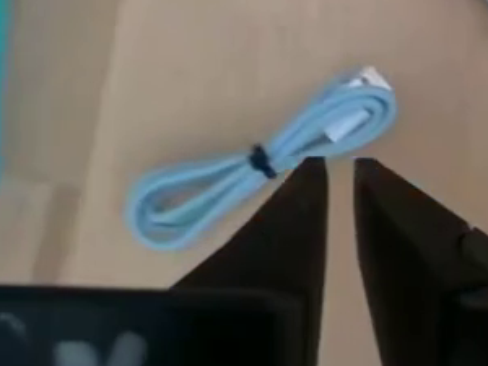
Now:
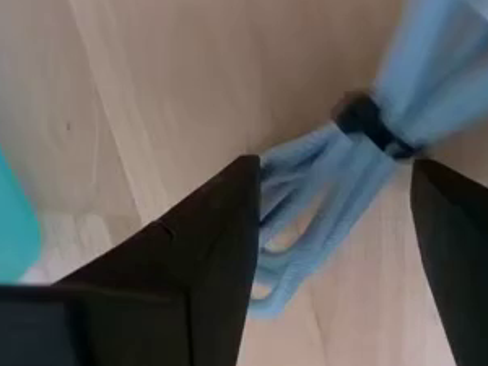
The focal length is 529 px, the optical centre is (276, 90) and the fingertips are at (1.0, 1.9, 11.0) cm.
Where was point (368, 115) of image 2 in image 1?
[259, 158]
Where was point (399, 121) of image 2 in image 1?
[279, 162]
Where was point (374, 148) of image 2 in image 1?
[260, 172]
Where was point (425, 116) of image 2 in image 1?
[290, 160]
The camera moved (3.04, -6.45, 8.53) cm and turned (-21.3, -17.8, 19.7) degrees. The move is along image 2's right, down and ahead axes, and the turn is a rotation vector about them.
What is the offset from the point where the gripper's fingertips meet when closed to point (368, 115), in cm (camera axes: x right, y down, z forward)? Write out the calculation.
In image 1: (259, 158)
Lens distortion: small
Corrected for the turn = (259, 158) rotated by (21.3, 17.8, -19.7) degrees = (418, -69)
Shift in y = -69 - 115 = -184 px
Pixels from centre = -69 - 90 = -159 px
Depth = (focal length * move down - pixels from centre * move ahead) / shift = (529 * (-6.45) - (-159) * 8.53) / (-184) = (-3412.05 - (-1356.27)) / (-184) = -2055.78 / (-184) = 11.2 cm
Right of the camera = (x - centre x) * depth / focal length = (368 - 276) * 11.2 / 529 = 1.9 cm
Down from the camera = (y - centre y) * depth / focal length = (115 - 90) * 11.2 / 529 = 0.5 cm
From the fingertips = (right, down, depth) - fingertips = (1.9, 0.5, 11.2) - (1.0, 1.9, 11.0) = (0.9, -1.4, 0.2) cm
Between the fingers? maybe
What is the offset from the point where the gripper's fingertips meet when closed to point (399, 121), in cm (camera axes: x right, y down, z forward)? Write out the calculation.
In image 1: (279, 162)
Lens distortion: small
Corrected for the turn = (279, 162) rotated by (21.3, 17.8, -19.7) degrees = (440, -73)
Shift in y = -73 - 121 = -194 px
Pixels from centre = -73 - 90 = -163 px
Depth = (focal length * move down - pixels from centre * move ahead) / shift = (529 * (-6.45) - (-163) * 8.53) / (-194) = (-3412.05 - (-1390.39)) / (-194) = -2021.66 / (-194) = 10.4 cm
Right of the camera = (x - centre x) * depth / focal length = (399 - 276) * 10.4 / 529 = 2.4 cm
Down from the camera = (y - centre y) * depth / focal length = (121 - 90) * 10.4 / 529 = 0.6 cm
From the fingertips = (right, down, depth) - fingertips = (2.4, 0.6, 10.4) - (1.0, 1.9, 11.0) = (1.4, -1.3, -0.6) cm
Between the fingers? maybe
